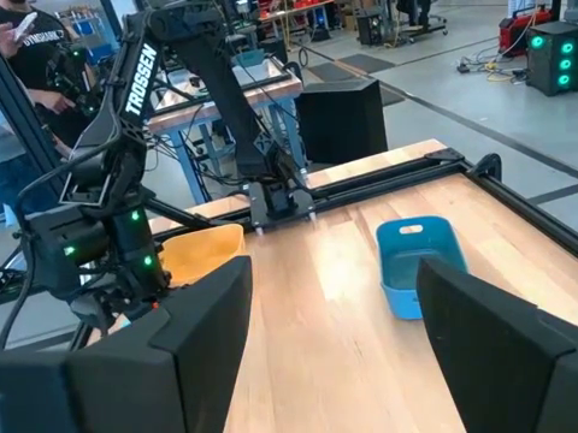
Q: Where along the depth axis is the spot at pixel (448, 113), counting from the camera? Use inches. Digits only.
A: 129.5
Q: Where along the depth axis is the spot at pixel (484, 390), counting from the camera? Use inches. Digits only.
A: 3.0
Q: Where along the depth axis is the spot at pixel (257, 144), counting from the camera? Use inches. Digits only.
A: 26.7
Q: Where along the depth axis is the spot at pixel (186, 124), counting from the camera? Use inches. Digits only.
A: 74.7
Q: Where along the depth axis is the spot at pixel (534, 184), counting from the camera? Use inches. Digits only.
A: 83.9
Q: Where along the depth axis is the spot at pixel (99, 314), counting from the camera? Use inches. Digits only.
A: 17.7
